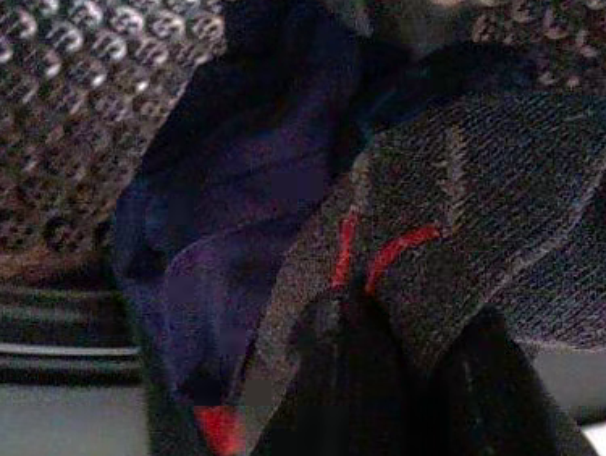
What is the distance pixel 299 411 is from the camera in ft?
0.223

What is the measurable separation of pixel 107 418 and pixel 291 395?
21.1 cm

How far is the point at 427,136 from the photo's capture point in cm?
9.7

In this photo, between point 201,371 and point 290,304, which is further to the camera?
point 201,371

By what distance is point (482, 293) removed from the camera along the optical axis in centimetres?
7.3

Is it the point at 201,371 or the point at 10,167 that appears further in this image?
the point at 10,167

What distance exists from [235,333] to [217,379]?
21 millimetres

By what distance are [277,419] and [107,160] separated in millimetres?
335

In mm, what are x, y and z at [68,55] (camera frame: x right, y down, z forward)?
(-135, -100, 399)

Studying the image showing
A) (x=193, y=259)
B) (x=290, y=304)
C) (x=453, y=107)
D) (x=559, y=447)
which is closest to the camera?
(x=559, y=447)

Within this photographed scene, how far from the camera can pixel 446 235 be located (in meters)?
0.081

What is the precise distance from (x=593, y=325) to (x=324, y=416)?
0.172 feet

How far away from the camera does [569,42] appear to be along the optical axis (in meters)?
0.384

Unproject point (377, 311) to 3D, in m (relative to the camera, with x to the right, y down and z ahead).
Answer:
(0.009, 0.010, 0.082)

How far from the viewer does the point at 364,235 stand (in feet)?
0.317

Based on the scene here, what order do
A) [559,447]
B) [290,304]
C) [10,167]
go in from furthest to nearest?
1. [10,167]
2. [290,304]
3. [559,447]

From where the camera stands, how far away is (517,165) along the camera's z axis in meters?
0.082

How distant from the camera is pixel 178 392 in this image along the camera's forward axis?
0.810ft

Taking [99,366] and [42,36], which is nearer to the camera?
[99,366]

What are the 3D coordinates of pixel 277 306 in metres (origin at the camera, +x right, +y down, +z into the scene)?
(-0.005, 0.016, 0.137)

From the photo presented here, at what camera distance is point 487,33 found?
422mm

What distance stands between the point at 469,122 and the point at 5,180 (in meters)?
0.314
